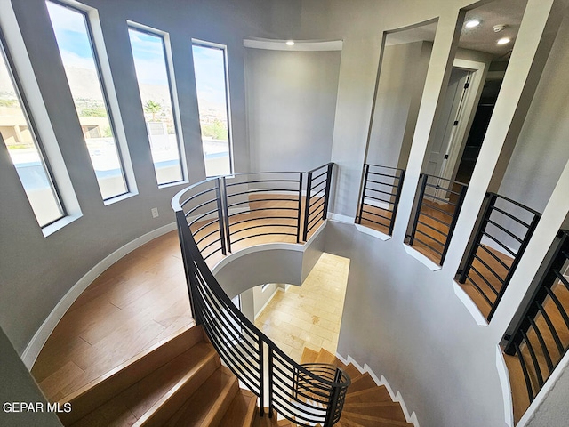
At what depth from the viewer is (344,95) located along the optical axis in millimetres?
3104

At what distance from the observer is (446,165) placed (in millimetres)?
4121

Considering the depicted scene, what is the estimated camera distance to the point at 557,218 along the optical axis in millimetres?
1286

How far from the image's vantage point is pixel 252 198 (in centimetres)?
444

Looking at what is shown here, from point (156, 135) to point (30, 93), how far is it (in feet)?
3.85

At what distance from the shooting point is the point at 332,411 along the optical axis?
6.79ft

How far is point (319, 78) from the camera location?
3988mm

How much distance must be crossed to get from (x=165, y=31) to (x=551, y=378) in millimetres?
3951

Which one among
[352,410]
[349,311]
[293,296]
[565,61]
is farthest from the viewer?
[293,296]

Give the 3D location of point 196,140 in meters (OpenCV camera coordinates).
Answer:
(-1.20, -1.00, 3.23)

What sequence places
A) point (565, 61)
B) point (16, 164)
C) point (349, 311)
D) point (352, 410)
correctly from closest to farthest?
point (16, 164)
point (565, 61)
point (352, 410)
point (349, 311)

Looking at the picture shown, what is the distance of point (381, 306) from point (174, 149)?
11.6 feet

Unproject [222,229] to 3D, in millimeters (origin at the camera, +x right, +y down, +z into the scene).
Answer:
(-645, 172, 2484)

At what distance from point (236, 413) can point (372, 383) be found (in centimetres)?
274

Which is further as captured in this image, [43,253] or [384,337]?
[384,337]

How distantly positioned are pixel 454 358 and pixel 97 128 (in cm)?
399

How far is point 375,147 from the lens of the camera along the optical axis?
394cm

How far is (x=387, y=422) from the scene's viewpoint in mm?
2705

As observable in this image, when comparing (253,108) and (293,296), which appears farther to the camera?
(293,296)

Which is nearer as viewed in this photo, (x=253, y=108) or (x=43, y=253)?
(x=43, y=253)

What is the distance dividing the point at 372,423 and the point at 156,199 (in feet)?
12.2

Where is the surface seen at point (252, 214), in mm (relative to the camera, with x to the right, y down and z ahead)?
(-491, 21, 3701)

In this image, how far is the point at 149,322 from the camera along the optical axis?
186 centimetres
